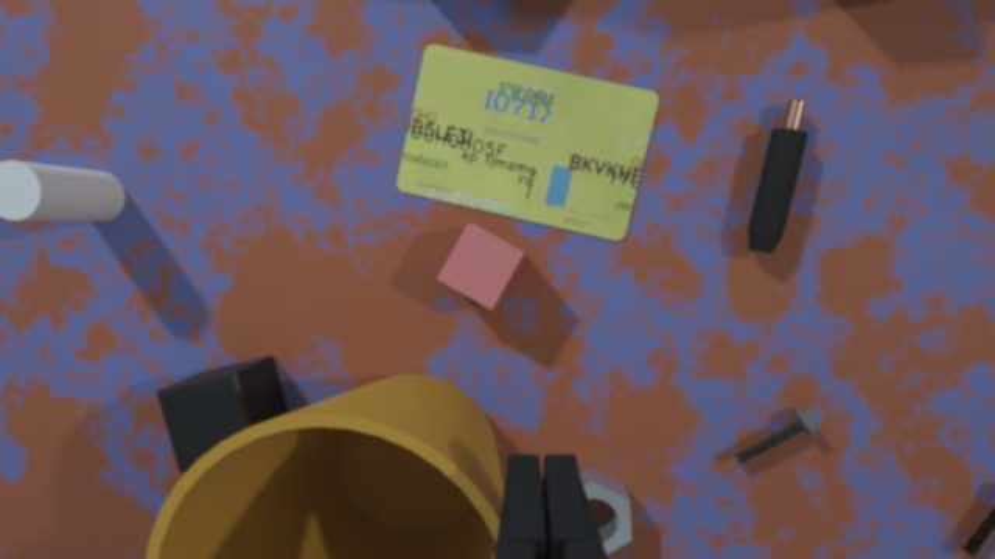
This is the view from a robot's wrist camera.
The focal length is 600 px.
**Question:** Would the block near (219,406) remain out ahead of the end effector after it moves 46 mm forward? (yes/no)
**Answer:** Yes.

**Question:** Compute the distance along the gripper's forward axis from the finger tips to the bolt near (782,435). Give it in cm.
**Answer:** Only counting the approach direction, the bolt near (782,435) is forward of the fingertip plane by 7 cm.

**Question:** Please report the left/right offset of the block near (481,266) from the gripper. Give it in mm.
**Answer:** Lining my fingers up with the block near (481,266) takes a sideways move of 14 mm left.

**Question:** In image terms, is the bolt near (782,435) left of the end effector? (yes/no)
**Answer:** No.

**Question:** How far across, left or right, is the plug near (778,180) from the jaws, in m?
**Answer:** To be in line with the plug near (778,180), the fingertips should slide 0.09 m right.

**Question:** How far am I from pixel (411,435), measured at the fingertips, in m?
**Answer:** Distance from the claw tips to pixel (411,435) is estimated at 0.03 m.

